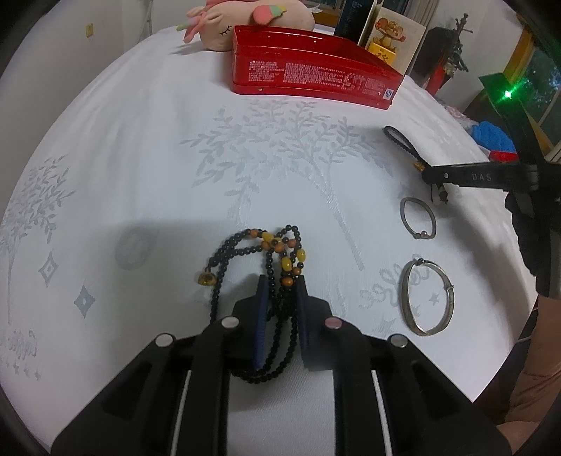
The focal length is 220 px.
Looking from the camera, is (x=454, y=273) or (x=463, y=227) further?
(x=463, y=227)

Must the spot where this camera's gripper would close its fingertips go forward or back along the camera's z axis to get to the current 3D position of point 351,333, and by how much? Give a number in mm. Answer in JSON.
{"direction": "back", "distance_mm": 62}

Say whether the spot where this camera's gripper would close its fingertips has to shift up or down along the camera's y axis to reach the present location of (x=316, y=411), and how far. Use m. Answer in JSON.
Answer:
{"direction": "down", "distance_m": 0.070}

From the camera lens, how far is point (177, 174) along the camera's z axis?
6.14 inches

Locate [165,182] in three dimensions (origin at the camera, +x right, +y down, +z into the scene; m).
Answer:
(-0.092, -0.039, 0.151)

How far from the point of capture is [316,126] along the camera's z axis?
0.690ft

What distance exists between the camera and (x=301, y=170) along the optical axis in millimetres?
175

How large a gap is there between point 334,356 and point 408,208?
16.5cm

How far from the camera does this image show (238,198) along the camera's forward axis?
0.500ft

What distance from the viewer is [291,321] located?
0.381 ft

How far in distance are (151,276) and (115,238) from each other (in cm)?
4.7

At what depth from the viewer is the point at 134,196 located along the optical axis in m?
0.142

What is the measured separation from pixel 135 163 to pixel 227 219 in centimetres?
11.1

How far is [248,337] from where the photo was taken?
0.069m

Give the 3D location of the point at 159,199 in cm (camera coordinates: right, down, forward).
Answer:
(-9.3, -2.4, 14.4)

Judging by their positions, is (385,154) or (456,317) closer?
(456,317)

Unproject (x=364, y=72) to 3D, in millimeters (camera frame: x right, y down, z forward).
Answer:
(113, -215, 218)

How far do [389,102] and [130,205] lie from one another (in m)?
0.364

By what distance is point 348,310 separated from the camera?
12.5 centimetres

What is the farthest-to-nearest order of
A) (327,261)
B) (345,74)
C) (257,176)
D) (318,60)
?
(345,74) → (318,60) → (257,176) → (327,261)

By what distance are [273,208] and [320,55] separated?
207 millimetres

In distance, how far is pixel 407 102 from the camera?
33.5 centimetres

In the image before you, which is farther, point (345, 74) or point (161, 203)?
point (345, 74)

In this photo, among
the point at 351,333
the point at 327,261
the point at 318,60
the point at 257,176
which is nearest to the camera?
the point at 351,333

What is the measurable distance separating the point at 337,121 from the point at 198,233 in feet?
0.653

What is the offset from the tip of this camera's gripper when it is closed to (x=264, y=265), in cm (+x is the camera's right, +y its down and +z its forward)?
(-1.0, -1.4, 0.2)

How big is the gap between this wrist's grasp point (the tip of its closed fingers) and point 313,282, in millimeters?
21
